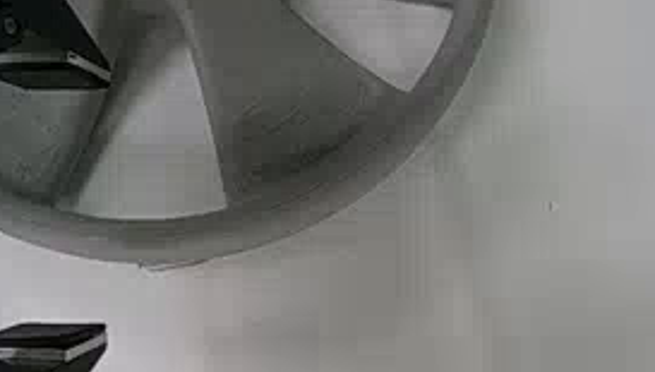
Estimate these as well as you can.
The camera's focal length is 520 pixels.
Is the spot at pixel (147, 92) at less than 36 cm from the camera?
yes
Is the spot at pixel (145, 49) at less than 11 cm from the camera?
no
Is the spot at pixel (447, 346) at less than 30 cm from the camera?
yes
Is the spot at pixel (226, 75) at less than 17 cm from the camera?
no
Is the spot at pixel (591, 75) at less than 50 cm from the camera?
yes
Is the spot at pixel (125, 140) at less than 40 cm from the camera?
yes
